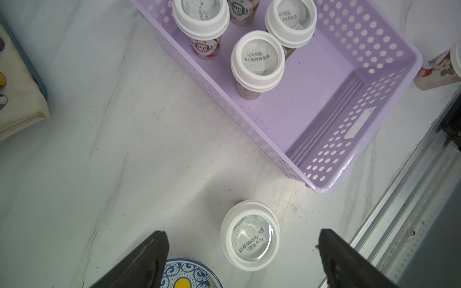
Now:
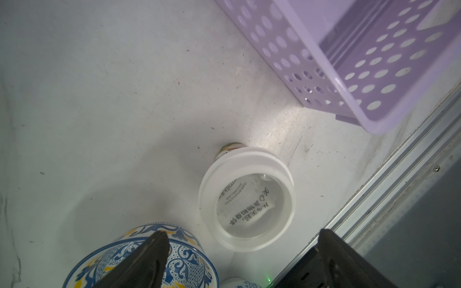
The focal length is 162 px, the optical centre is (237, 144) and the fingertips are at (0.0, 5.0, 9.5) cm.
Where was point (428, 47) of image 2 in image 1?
[346, 149]
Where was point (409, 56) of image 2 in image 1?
[339, 152]
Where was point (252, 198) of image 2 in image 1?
[253, 233]
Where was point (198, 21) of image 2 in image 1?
[226, 131]
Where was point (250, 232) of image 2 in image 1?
[252, 258]
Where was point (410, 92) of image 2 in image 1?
[337, 172]
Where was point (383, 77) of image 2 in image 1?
[328, 162]
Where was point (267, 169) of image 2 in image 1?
[262, 213]
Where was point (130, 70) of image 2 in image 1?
[187, 155]
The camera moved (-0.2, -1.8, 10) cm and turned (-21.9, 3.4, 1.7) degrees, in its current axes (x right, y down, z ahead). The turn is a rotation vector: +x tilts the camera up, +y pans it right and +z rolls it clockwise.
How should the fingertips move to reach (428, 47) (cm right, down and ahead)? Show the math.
Same point in image 1: (346, 149)
Lens distortion: small
Without the rotation = (346, 149) rotated by (21.9, -3.4, -1.7) degrees = (338, 82)
Parallax in x = 338 − 428 = -90 px
Pixels from centre = 338 − 237 = 101 px
Depth = (focal length × move right − pixels from centre × move ahead) ÷ parallax = (162 × (-0.2) − 101 × 10) ÷ (-90) = (-32.4 − 1010) ÷ (-90) = -1042.4 ÷ (-90) = 11.6 cm
Right of the camera ≈ 13.7 cm
Down from the camera ≈ -6.6 cm
From the fingertips = (right, down, depth) − fingertips = (13.7, -6.6, 11.6) − (0.0, 5.0, 9.5) = (13.7, -11.6, 2.1) cm
Between the fingers? no
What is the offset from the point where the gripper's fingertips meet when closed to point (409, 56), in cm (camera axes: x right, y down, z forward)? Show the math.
Same point in image 1: (339, 152)
Lens distortion: small
Without the rotation = (339, 152) rotated by (21.9, -3.4, -1.7) degrees = (331, 86)
Parallax in x = 331 − 409 = -78 px
Pixels from centre = 331 − 237 = 94 px
Depth = (focal length × move right − pixels from centre × move ahead) ÷ parallax = (162 × (-0.2) − 94 × 10) ÷ (-78) = (-32.4 − 940) ÷ (-78) = -972.4 ÷ (-78) = 12.5 cm
Right of the camera ≈ 13.3 cm
Down from the camera ≈ -6.4 cm
From the fingertips = (right, down, depth) − fingertips = (13.3, -6.4, 12.5) − (0.0, 5.0, 9.5) = (13.3, -11.4, 3.0) cm
Between the fingers? no
